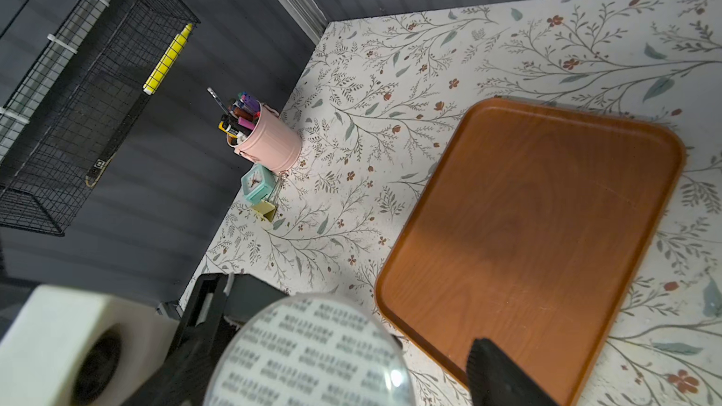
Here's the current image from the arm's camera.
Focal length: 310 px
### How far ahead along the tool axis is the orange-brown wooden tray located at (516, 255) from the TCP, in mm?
About 209 millimeters along the axis.

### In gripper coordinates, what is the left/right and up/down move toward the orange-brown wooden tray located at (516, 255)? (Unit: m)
To line the gripper up with the orange-brown wooden tray located at (516, 255) in its own frame, it should move 0.187 meters to the right and 0.132 meters down.

